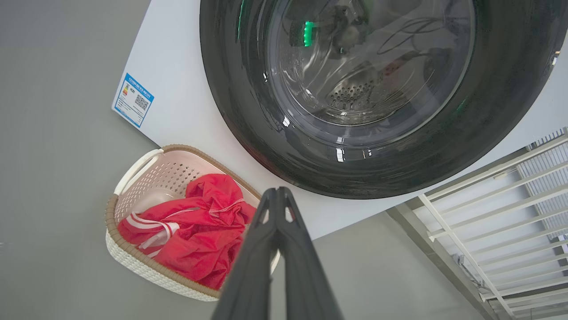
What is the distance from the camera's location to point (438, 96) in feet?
1.045

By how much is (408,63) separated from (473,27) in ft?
0.269

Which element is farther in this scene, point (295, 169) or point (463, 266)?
point (463, 266)

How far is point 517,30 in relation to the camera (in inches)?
9.01

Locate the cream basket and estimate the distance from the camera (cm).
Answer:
[147, 173], 36.4 cm

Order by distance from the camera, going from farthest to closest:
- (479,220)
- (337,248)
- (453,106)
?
(479,220) → (337,248) → (453,106)

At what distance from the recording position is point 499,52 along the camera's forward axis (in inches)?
9.85

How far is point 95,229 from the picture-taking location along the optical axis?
348 mm

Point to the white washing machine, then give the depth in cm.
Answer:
(177, 80), 38.7 cm

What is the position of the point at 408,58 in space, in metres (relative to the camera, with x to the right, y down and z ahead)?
(0.181, -0.141, 0.311)

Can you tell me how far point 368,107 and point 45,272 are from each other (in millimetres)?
542

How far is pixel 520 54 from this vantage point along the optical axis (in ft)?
0.785

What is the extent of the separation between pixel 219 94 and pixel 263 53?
0.097m

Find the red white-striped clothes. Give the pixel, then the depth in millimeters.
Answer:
(195, 230), 351 millimeters

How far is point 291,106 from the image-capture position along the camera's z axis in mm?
394

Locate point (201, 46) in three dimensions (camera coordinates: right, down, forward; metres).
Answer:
(-0.123, -0.165, 0.321)

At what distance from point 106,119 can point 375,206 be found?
60.9cm

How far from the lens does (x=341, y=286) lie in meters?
0.700

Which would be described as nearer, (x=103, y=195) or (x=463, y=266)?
(x=103, y=195)

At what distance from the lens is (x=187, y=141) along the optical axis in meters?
0.467
